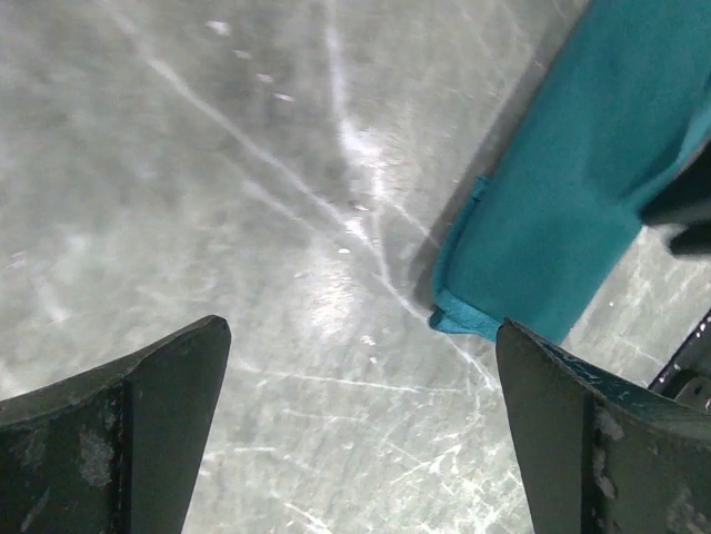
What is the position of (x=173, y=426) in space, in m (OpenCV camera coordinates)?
(-0.042, 0.037, 0.112)

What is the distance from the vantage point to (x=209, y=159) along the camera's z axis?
0.588 feet

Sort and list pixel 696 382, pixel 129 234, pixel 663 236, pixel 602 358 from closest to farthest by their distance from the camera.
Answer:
pixel 129 234, pixel 663 236, pixel 602 358, pixel 696 382

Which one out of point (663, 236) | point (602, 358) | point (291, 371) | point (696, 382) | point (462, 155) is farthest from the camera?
point (696, 382)

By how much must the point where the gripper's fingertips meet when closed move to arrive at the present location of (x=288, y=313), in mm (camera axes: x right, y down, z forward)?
(-31, 2, 66)

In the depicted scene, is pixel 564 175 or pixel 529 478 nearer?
pixel 529 478

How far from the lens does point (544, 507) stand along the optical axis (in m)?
0.103

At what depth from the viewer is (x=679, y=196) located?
0.176 m

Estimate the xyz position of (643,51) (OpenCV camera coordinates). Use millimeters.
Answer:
(111, -83, 178)

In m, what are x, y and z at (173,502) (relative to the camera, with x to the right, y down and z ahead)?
(-0.042, 0.055, 0.113)

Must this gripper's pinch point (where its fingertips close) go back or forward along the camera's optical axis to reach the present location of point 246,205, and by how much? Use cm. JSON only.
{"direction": "forward", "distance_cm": 4.1}

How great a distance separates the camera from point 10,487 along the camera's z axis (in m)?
0.064

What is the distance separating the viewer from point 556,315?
225 millimetres

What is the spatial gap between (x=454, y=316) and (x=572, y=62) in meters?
0.113

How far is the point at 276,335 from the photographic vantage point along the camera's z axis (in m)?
0.219

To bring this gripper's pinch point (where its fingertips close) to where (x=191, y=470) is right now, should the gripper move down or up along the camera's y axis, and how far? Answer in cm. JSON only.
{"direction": "down", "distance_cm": 3.3}

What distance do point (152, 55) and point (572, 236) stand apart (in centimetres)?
18.1

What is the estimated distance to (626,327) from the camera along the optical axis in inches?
11.04

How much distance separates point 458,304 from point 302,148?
3.65 inches

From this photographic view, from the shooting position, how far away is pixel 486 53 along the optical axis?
188mm

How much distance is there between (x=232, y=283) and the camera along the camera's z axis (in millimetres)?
202

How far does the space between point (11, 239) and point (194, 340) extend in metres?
0.098

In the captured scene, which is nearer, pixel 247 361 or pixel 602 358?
pixel 247 361

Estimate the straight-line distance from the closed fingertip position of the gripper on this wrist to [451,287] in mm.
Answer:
71

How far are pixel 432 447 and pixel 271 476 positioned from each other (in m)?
0.093

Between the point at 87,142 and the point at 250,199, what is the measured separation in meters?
0.057
